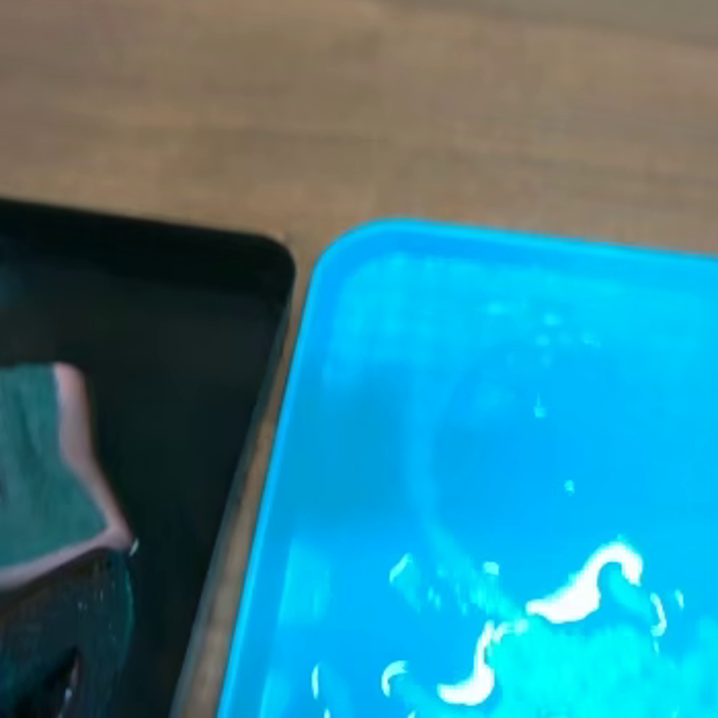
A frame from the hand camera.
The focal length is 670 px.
How far to go forward till I'm level with the black tray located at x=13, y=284? In m, please. About 0.254 m.
Could you work out how far sideways the hand needs to shift to line up with the black tray? In m, please. 0.231 m to the left.
